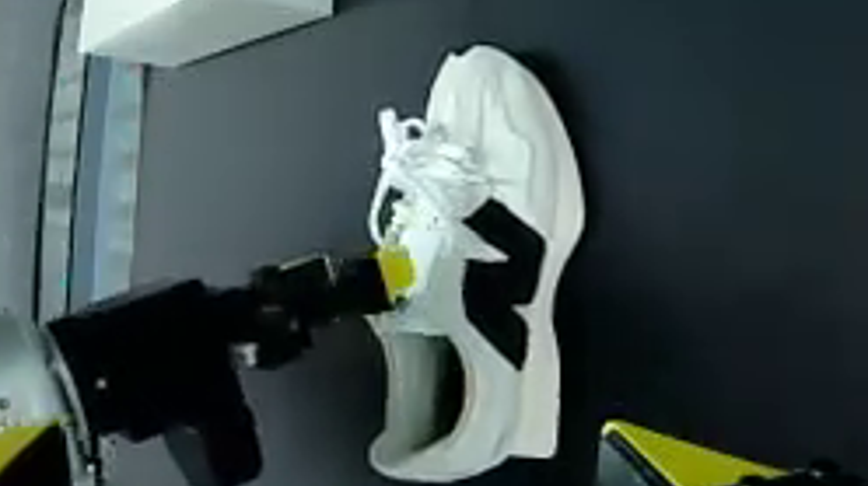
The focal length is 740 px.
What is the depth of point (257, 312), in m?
0.356
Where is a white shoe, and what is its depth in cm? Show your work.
Pixel: (481, 208)
Endpoints: (477, 50), (477, 470)
Apparent size = 470 - 50 = 420 px
Real size ≈ 27.0 cm
Distance from the camera = focal length × real size / apparent size = 740 × 27.0 / 420 = 47.6 cm
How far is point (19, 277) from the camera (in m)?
1.713
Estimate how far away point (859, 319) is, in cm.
30.8
